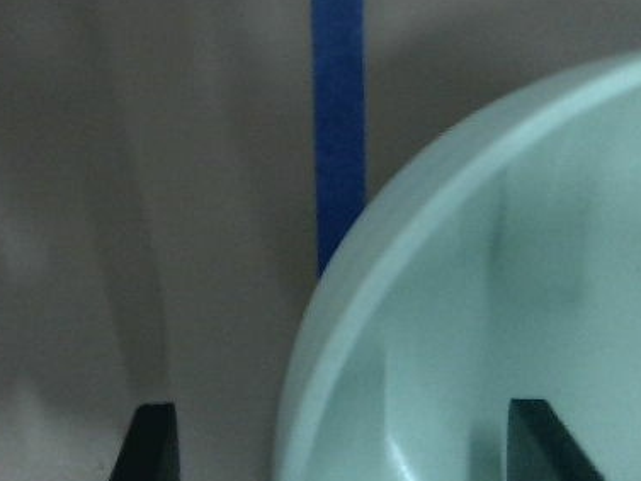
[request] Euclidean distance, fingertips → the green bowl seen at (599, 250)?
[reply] 65 mm
